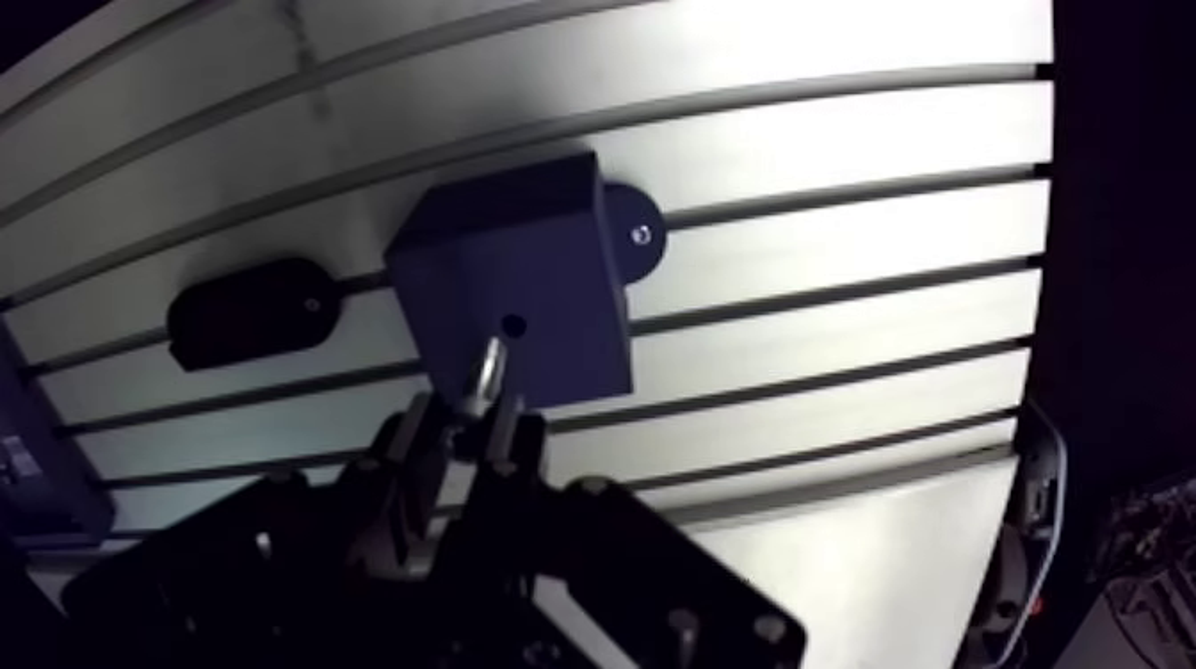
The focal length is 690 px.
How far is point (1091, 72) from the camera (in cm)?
102.3
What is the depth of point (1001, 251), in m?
0.295
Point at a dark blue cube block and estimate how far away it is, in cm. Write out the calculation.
Location: (501, 257)
Edge pixels: (405, 313), (616, 271)
Apparent size = √((616 − 405)² + (313 − 271)²) = 215 px
Physical size ≈ 7.6 cm
Distance from the camera = focal length × physical size ÷ apparent size = 690 × 7.6 ÷ 215 = 24.4 cm
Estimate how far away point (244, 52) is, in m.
0.247
